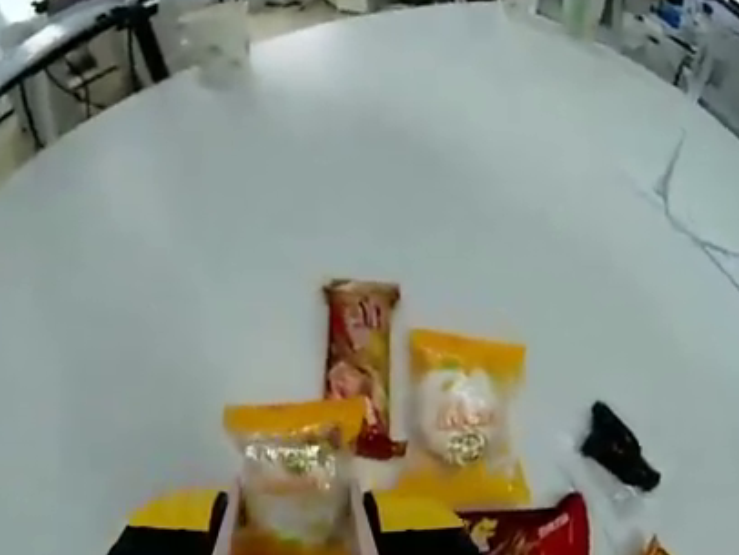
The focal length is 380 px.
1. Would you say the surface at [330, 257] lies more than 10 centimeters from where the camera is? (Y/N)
Y.
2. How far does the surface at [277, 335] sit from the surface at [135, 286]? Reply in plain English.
It comes to 9.1 centimeters.
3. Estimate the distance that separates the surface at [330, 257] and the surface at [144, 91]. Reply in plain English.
About 35.7 centimeters, straight-line.
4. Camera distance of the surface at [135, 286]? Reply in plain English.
About 18.6 centimeters.
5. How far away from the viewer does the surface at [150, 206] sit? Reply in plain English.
Depth: 22.7 centimeters.
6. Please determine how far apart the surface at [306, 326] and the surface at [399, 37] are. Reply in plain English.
Around 44.8 centimeters.
